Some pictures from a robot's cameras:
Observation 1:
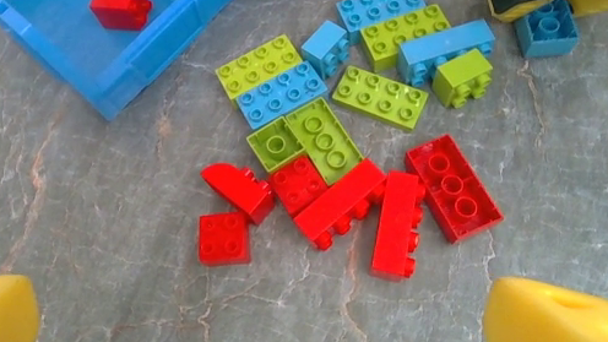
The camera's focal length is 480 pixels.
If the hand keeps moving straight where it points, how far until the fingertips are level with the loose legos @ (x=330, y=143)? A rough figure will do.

Approximately 24 centimeters.

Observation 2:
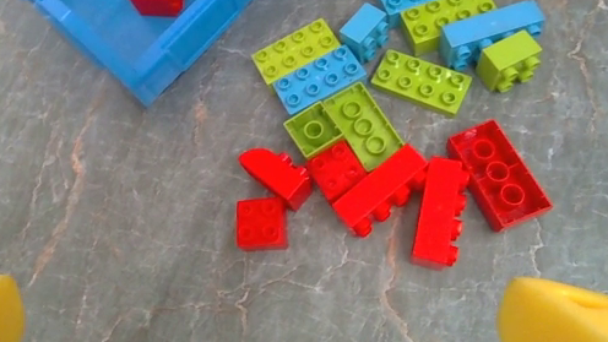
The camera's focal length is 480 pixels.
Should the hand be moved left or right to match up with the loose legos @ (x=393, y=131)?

Hmm, right.

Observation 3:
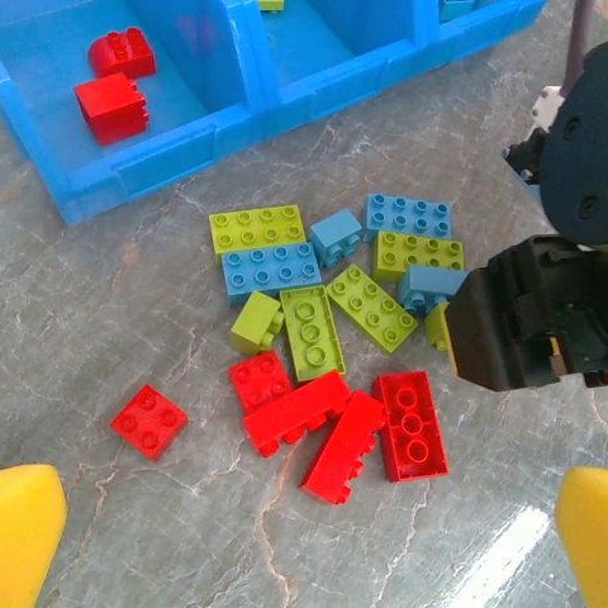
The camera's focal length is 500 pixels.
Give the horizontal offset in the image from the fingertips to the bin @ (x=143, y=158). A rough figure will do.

Should be 11 centimeters to the left.

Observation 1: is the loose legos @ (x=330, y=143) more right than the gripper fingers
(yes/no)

Yes.

